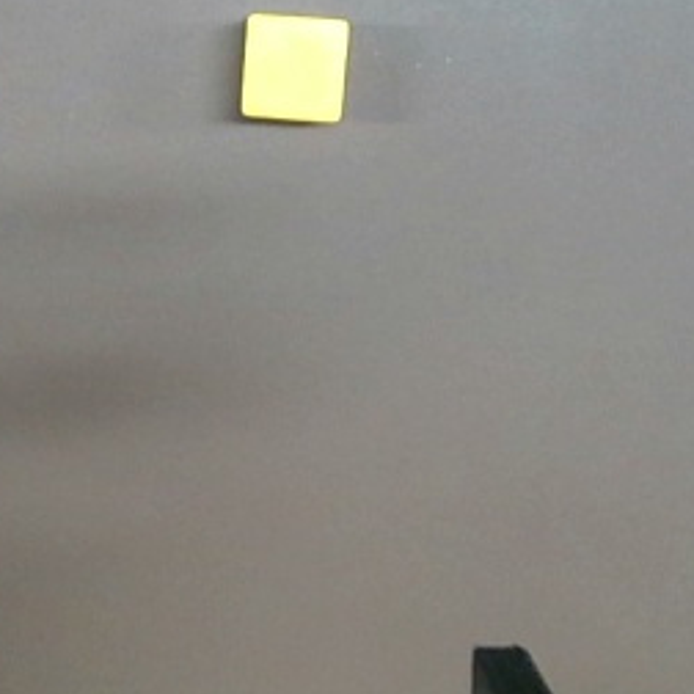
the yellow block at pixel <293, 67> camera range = 53.4 cm
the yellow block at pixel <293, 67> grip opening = 5.1 cm
